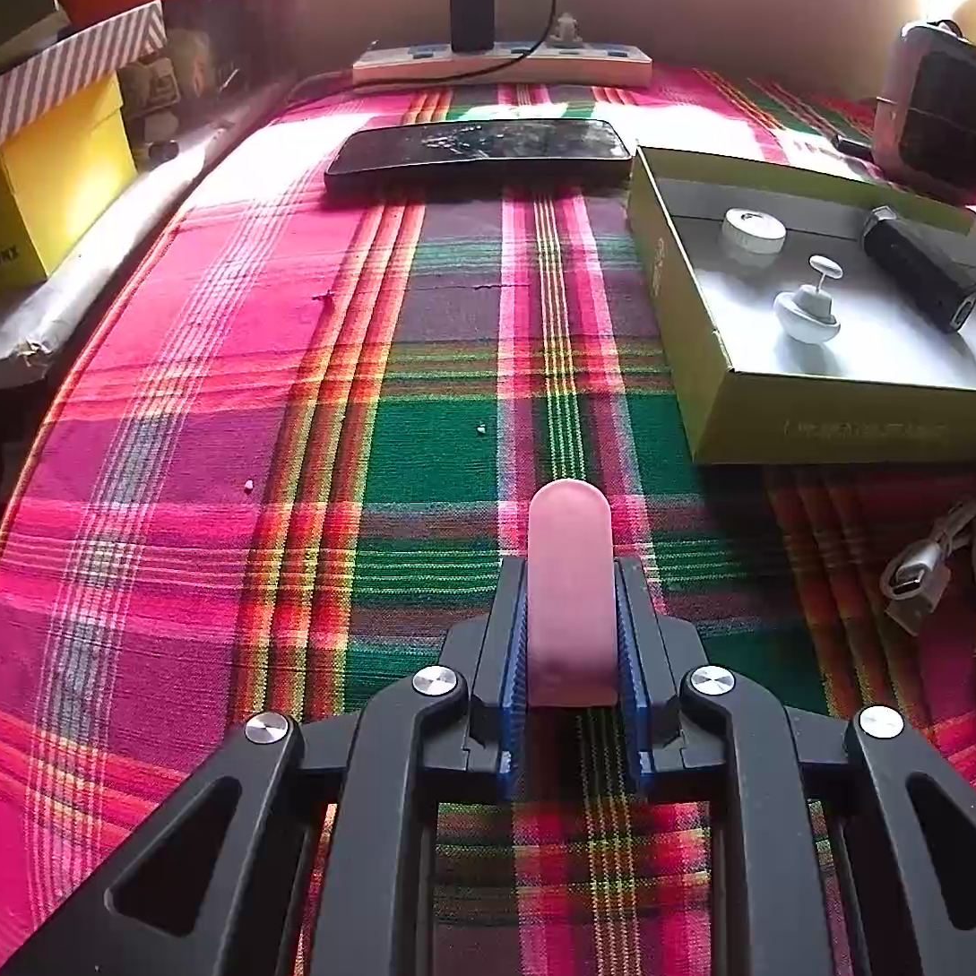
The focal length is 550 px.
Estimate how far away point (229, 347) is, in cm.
17.6
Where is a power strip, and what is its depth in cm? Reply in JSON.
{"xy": [501, 61], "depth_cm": 38.1}
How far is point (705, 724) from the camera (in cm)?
7.1
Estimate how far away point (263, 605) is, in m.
0.119
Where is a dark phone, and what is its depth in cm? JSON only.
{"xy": [479, 151], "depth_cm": 25.8}
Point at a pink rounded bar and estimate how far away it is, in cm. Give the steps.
Pixel: (568, 534)
Endpoints: (528, 594), (614, 593)
Size in the image = sqrt((614 - 528)^2 + (594 - 593)^2) = 86 px
Real size: about 1.7 cm
Distance = focal length * real size / size in the image = 550 * 1.7 / 86 = 10.9 cm
